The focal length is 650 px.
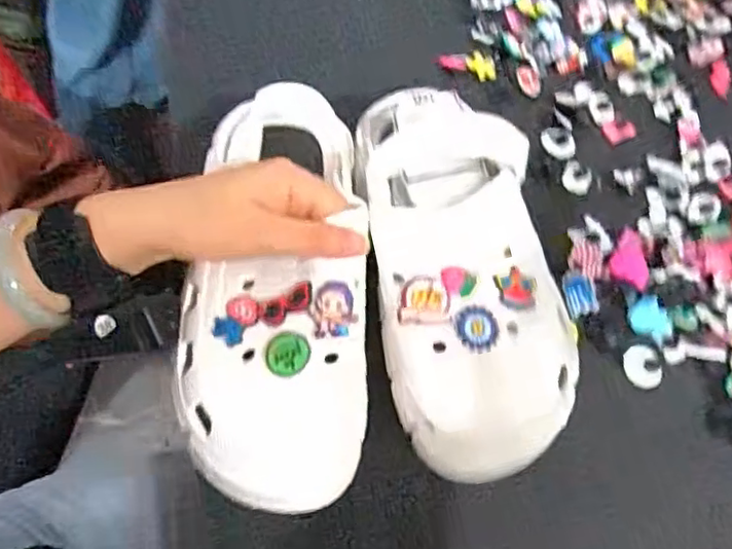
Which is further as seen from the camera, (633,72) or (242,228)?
(633,72)

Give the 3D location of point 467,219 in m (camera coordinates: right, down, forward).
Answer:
(0.060, -0.033, 0.384)

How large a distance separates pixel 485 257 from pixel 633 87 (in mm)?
293

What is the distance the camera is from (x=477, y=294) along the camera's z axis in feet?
1.208

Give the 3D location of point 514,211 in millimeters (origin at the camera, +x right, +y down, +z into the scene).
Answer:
(89, -38, 388)

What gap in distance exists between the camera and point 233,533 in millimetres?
504

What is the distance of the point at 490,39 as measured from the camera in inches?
22.63

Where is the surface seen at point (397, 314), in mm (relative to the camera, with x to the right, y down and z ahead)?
(17, 22, 360)

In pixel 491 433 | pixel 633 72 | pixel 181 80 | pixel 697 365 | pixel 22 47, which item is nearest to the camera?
pixel 491 433

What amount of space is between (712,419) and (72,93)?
994 millimetres

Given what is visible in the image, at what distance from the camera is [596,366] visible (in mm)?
454

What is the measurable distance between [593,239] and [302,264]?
243mm

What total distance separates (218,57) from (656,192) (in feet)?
2.287

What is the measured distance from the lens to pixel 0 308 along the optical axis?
0.360m

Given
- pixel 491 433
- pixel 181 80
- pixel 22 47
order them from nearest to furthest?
pixel 491 433
pixel 181 80
pixel 22 47

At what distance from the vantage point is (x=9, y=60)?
137.8cm

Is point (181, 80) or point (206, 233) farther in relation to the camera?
point (181, 80)

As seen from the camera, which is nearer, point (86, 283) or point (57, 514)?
point (86, 283)

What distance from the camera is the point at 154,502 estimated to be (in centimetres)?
51.7

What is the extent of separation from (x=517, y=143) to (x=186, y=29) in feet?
2.322

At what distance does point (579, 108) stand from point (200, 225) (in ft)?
1.162

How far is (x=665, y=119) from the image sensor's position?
1.831 feet

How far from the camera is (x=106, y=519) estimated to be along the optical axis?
506 millimetres
